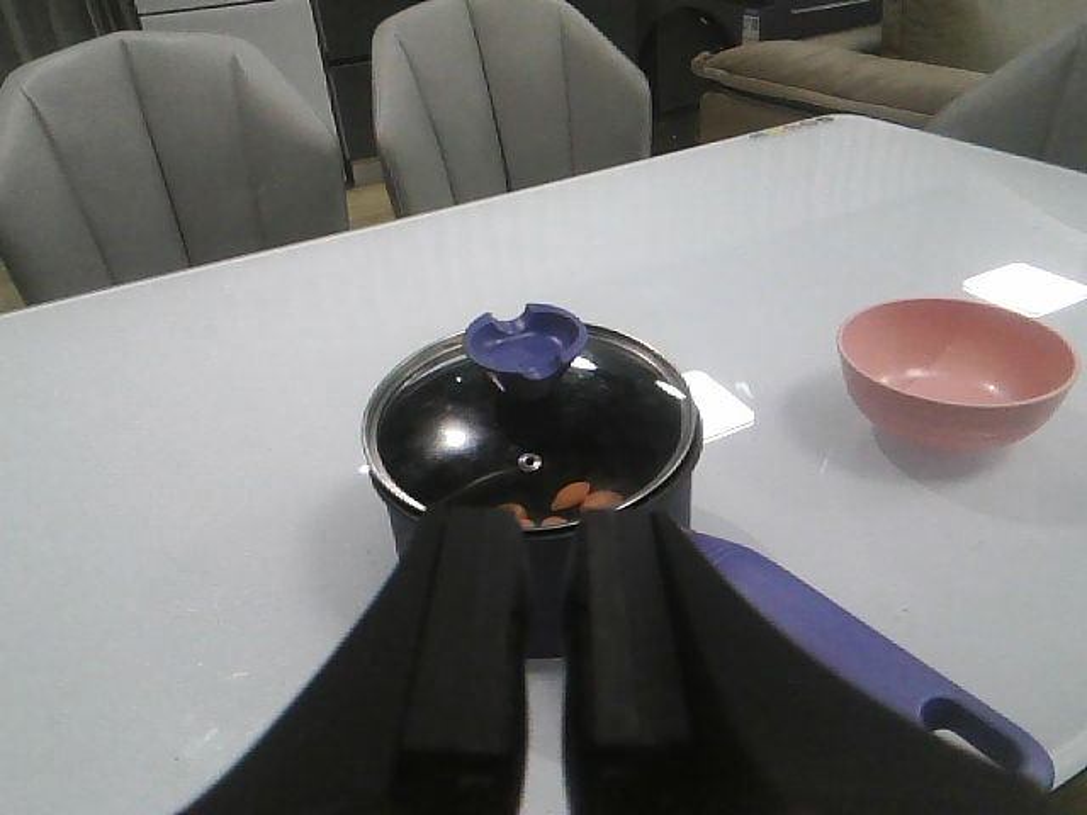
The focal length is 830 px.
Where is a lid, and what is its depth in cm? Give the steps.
Position in the image: (420, 437)
Edge pixels: (374, 395), (695, 435)
Size in the image = √((695 − 374)² + (435 − 395)²) = 323 px
Actual size ≈ 16.8 cm
Distance = focal length × actual size ÷ size in the image = 830 × 16.8 ÷ 323 = 43.2 cm
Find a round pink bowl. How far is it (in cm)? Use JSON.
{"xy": [953, 374], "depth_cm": 56.2}
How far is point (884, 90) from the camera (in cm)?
153.7
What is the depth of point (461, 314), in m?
0.726
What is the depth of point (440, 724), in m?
0.076
